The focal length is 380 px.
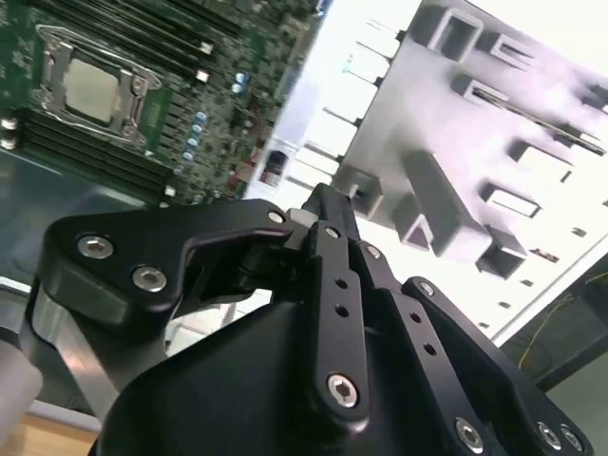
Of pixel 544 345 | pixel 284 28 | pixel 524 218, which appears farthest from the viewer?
pixel 544 345

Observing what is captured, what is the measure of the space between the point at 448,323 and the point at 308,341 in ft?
0.179

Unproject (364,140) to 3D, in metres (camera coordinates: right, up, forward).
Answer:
(0.058, 0.079, 0.351)

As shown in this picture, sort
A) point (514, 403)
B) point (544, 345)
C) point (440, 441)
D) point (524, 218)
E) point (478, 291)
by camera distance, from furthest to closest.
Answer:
point (544, 345), point (478, 291), point (524, 218), point (514, 403), point (440, 441)

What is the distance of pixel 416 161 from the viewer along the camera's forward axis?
0.356 meters

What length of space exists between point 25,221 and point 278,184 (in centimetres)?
32.7

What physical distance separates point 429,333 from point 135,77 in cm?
31.9

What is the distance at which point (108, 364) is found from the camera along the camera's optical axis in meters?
0.068

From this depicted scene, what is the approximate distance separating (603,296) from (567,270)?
132.6 cm

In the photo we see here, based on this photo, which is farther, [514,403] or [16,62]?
[16,62]

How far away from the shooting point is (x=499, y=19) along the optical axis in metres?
0.297

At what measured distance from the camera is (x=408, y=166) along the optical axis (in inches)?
14.26

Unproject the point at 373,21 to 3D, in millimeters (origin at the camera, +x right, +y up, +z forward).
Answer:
(58, 165, 303)

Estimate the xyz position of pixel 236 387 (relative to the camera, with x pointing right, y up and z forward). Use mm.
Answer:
(-12, -28, 65)

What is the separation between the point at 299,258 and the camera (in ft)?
0.382

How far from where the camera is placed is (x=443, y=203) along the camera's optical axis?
274mm

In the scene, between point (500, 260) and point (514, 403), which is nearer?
point (514, 403)

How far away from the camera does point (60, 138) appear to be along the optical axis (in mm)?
347

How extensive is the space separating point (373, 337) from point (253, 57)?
0.276m

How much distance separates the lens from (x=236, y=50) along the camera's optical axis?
0.304 metres

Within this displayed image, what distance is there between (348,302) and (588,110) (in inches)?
14.02

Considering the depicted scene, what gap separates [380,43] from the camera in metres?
0.311

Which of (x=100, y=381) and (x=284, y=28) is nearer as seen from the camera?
(x=100, y=381)
